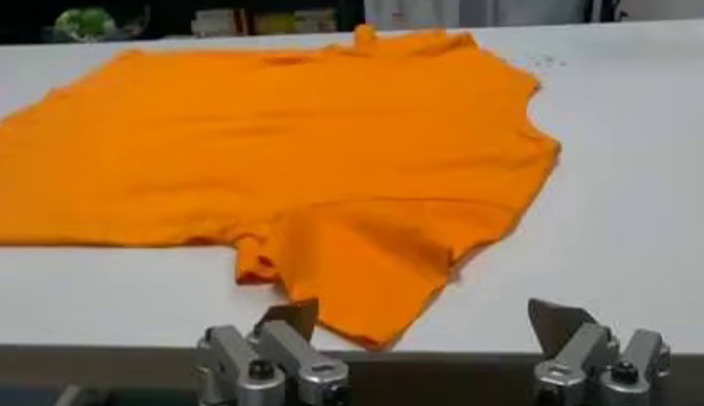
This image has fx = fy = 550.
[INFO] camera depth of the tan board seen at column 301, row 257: Tan board not visible.
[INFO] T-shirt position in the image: column 257, row 146
